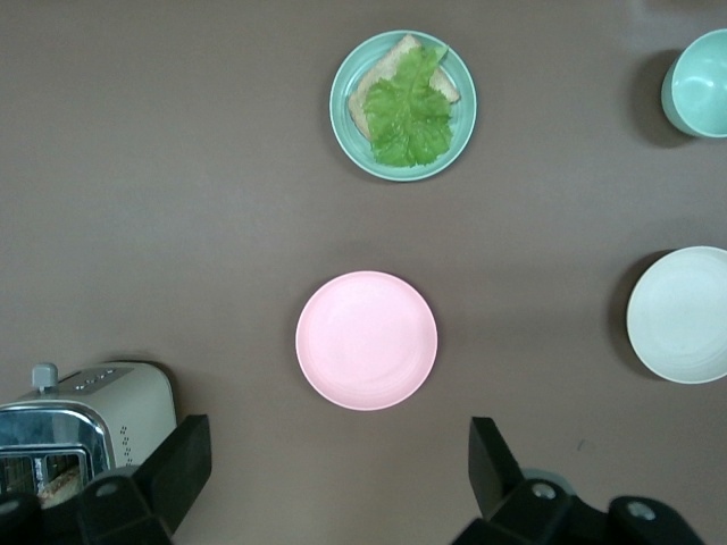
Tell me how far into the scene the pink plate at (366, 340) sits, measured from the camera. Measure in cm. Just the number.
64.2

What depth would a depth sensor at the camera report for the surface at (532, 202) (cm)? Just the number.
63.4

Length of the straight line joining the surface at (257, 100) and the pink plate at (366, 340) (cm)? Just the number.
37.5

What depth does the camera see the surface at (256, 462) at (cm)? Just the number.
66.1

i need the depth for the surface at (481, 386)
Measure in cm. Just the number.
65.6

